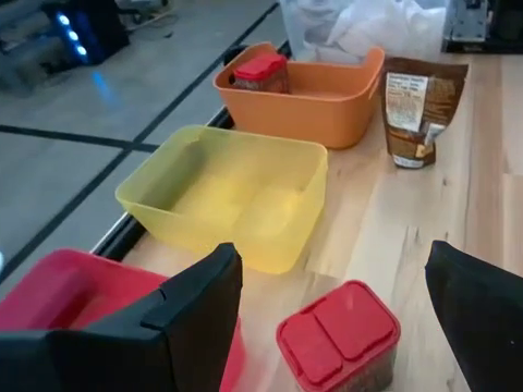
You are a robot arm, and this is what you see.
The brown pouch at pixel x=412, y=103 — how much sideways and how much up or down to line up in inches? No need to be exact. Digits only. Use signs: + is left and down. (-4, -1)
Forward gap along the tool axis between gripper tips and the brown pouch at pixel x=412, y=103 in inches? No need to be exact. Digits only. 11
